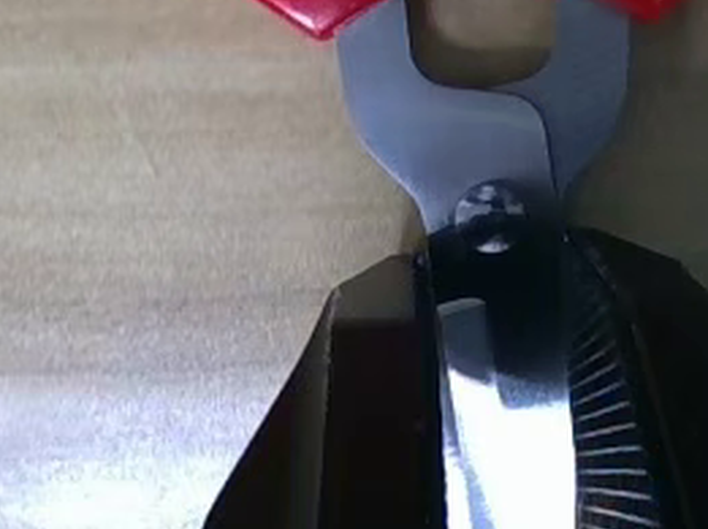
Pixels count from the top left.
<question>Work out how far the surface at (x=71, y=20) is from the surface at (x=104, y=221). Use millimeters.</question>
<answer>20 millimeters</answer>
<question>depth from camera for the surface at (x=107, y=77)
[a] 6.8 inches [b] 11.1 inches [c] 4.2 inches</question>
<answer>c</answer>
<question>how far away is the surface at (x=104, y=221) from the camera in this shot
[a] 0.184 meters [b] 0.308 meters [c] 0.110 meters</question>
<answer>c</answer>
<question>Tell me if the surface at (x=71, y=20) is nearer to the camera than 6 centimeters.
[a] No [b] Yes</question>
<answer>a</answer>
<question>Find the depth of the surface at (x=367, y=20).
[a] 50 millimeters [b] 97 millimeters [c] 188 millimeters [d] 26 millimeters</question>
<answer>b</answer>
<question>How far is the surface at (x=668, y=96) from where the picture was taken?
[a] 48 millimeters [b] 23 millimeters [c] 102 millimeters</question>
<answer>c</answer>
